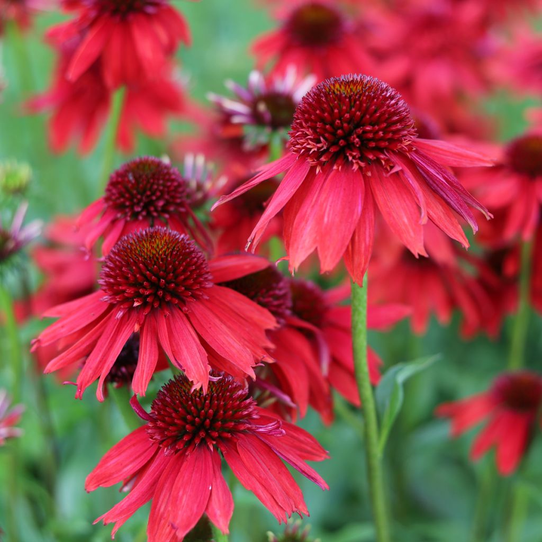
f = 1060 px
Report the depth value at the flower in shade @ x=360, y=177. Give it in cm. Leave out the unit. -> 31.0
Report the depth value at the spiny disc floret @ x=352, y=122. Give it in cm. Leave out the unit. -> 32.0
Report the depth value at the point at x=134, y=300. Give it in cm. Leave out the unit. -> 32.1
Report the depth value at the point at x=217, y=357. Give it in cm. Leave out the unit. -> 32.1
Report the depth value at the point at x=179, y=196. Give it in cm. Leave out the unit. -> 35.9
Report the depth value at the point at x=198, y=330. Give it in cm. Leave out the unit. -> 31.8
